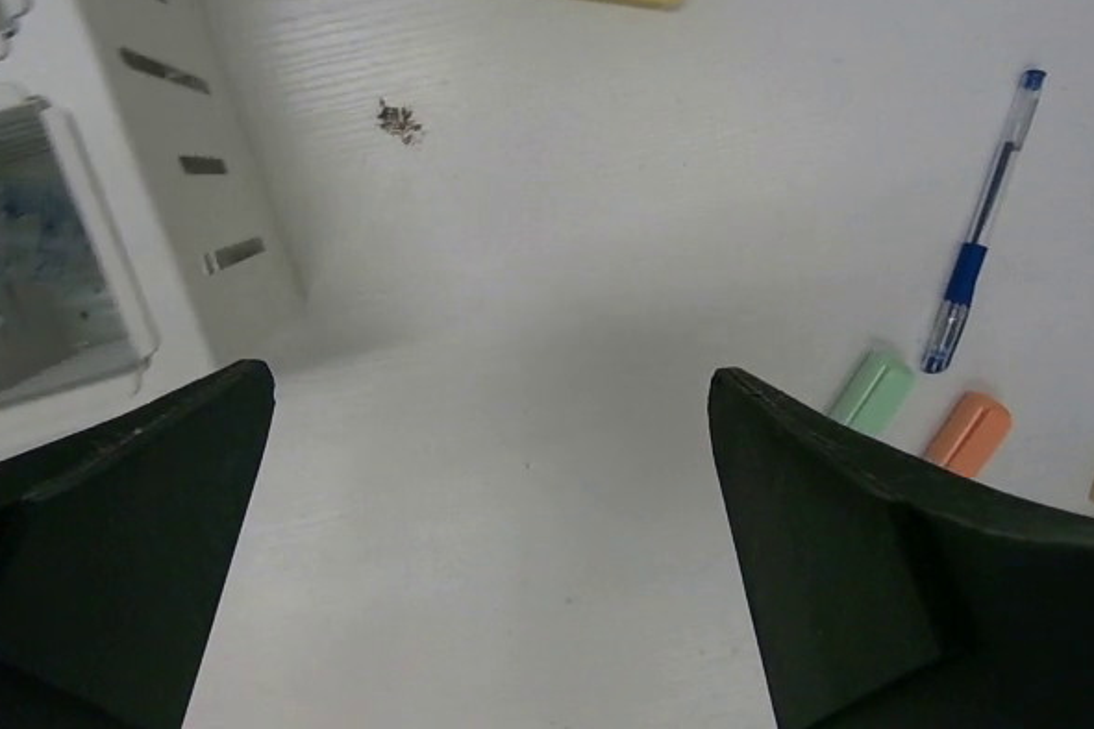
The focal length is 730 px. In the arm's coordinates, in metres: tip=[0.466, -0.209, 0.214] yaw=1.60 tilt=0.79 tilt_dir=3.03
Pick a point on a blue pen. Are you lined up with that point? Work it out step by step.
Blue pen: pixel (957, 298)
Spot straight below the gripper: (445, 289)
Error right in the image ≈ 0.249 m
Error up in the image ≈ -0.006 m
Image right, in the arm's axes = (cos(yaw), sin(yaw)) = (cos(1.60), sin(1.60)) = (-0.029, 1.000)
Image up, in the arm's axes = (-sin(yaw), cos(yaw)) = (-1.000, -0.029)
Move = error right × image right + error up × image up = 0.249 × (-0.029, 1.000) + (-0.006) × (-1.000, -0.029) = (-0.001, 0.249) m
Goal = tip + move = (0.466, -0.209) + (-0.001, 0.249) = (0.465, 0.040) m
Length of the move = √((-0.001)² + 0.249²) = 0.249 m
Lined up (within 0.02 m)? 0.249 ≥ 0.02, so no
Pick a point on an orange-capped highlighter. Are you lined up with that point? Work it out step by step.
Orange-capped highlighter: pixel (974, 432)
Spot straight below the gripper: (445, 289)
Error right in the image ≈ 0.258 m
Error up in the image ≈ -0.073 m
Image right, in the arm's axes = (cos(yaw), sin(yaw)) = (cos(1.60), sin(1.60)) = (-0.029, 1.000)
Image up, in the arm's axes = (-sin(yaw), cos(yaw)) = (-1.000, -0.029)
Move = error right × image right + error up × image up = 0.258 × (-0.029, 1.000) + (-0.073) × (-1.000, -0.029) = (0.066, 0.260) m
Goal = tip + move = (0.466, -0.209) + (0.066, 0.260) = (0.532, 0.051) m
Length of the move = √(0.066² + 0.260²) = 0.268 m
Lined up (within 0.02 m)? 0.268 ≥ 0.02, so no
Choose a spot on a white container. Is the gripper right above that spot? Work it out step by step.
White container: pixel (73, 73)
Spot straight below the gripper: (445, 289)
Error right in the image ≈ -0.103 m
Error up in the image ≈ 0.071 m
Image right, in the arm's axes = (cos(yaw), sin(yaw)) = (cos(1.60), sin(1.60)) = (-0.029, 1.000)
Image up, in the arm's axes = (-sin(yaw), cos(yaw)) = (-1.000, -0.029)
Move = error right × image right + error up × image up = -0.103 × (-0.029, 1.000) + 0.071 × (-1.000, -0.029) = (-0.068, -0.105) m
Goal = tip + move = (0.466, -0.209) + (-0.068, -0.105) = (0.398, -0.314) m
Length of the move = √((-0.068)² + (-0.105)²) = 0.125 m
Lined up (within 0.02 m)? 0.125 ≥ 0.02, so no
